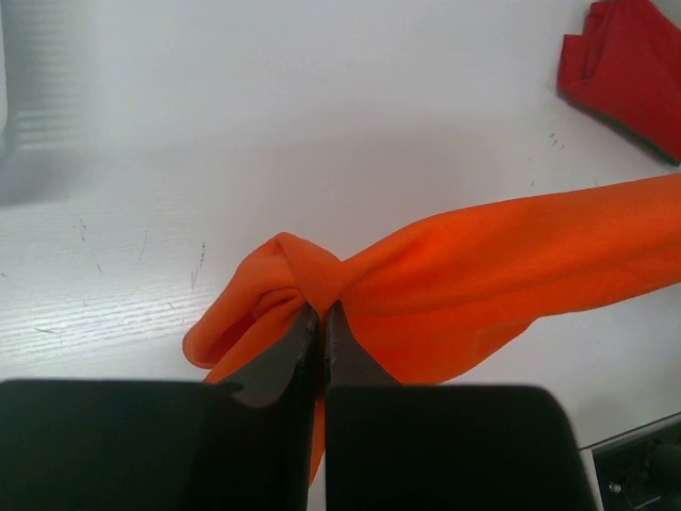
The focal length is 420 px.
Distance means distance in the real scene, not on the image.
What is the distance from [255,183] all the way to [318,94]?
132 millimetres

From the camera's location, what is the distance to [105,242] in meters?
0.38

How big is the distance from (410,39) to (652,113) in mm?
357

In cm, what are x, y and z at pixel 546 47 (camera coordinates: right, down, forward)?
(30.2, -31.1, 60.8)

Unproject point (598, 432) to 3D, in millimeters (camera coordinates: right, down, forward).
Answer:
(327, 220, 524)

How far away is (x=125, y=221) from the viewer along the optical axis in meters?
0.39

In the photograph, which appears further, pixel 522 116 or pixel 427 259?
pixel 522 116

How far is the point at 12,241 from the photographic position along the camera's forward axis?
14.08 inches

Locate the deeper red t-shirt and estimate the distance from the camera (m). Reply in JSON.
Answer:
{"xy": [628, 69], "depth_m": 0.566}

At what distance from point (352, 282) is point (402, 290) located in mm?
26

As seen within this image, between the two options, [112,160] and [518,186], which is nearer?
[112,160]

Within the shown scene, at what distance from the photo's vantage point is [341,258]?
17.75 inches

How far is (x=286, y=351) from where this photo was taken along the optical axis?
9.5 centimetres

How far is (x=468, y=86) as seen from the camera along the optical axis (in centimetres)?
54.7

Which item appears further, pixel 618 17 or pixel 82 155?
pixel 618 17

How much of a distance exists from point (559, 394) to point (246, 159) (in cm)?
46.6

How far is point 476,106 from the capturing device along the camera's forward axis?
54.5 cm

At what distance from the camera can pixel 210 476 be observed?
0.03 metres
